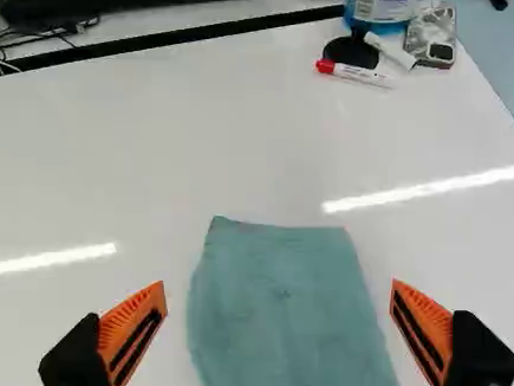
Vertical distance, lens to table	31.3 centimeters
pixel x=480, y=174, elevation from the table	0.0 centimeters
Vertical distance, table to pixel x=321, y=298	1.9 centimeters
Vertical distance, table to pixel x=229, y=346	3.2 centimeters
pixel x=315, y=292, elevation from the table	1.9 centimeters
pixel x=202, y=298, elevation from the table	3.2 centimeters
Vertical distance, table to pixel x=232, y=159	0.0 centimeters
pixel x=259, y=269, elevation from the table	3.0 centimeters
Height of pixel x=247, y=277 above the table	3.2 centimeters
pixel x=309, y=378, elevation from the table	2.4 centimeters
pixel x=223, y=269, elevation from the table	3.6 centimeters
